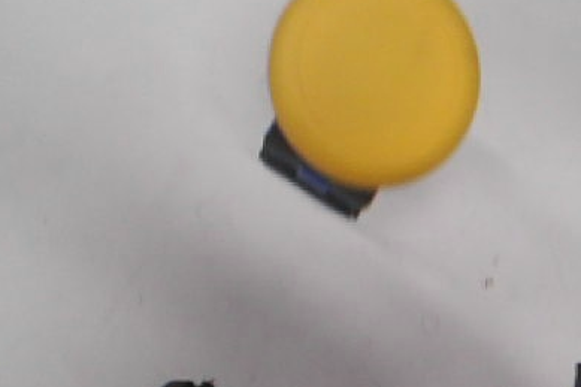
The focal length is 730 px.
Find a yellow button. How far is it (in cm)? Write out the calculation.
Pixel: (374, 59)
Opposite edges: (269, 75), (478, 75)
Apparent span = 478 - 269 = 209 px
Real span ≈ 3.8 cm
Depth = focal length × real span / apparent span = 730 × 3.8 / 209 = 13.3 cm
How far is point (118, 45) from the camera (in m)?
0.196
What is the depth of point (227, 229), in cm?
20.1
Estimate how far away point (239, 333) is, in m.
0.201
